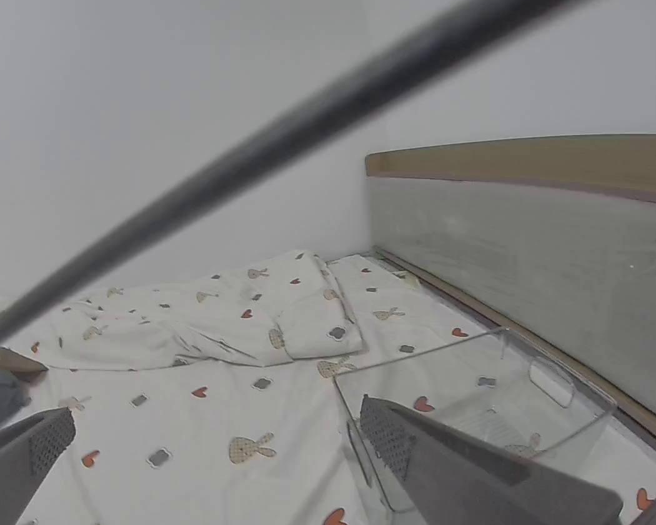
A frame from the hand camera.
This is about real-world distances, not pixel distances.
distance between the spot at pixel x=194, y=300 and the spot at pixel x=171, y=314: 9.5cm
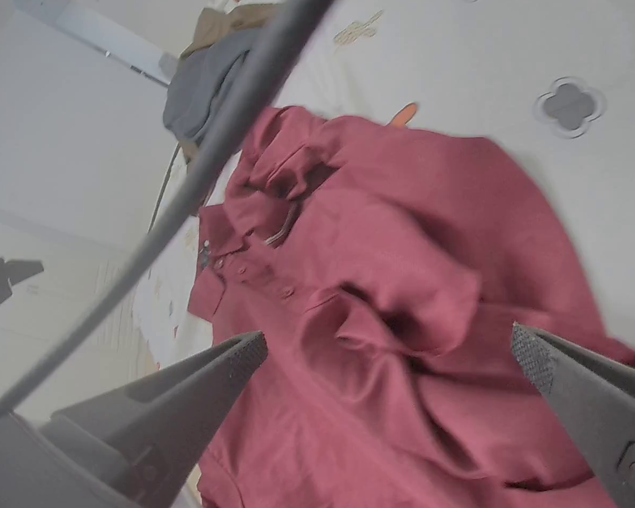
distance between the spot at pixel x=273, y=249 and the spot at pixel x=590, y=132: 31.5cm
